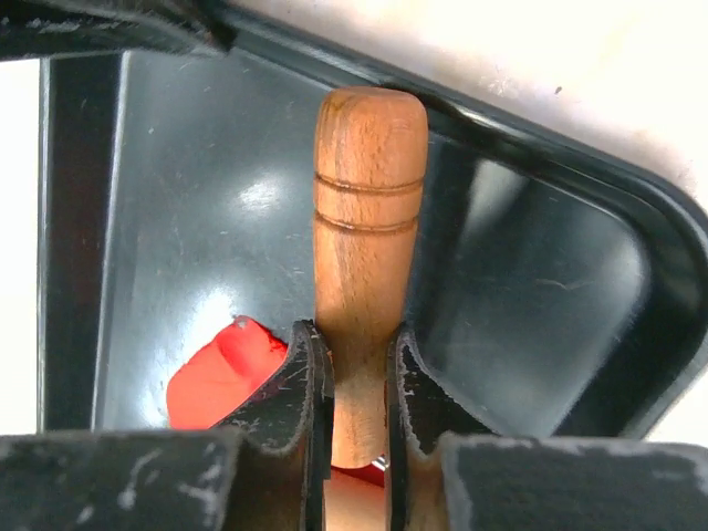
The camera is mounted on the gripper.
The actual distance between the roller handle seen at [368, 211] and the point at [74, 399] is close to 0.240 meters.
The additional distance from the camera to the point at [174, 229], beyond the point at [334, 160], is 0.099 meters.
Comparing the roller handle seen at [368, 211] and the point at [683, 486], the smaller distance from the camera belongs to the point at [683, 486].
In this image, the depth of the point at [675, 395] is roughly 0.136 meters.
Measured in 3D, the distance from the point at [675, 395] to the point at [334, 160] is 0.120 meters.
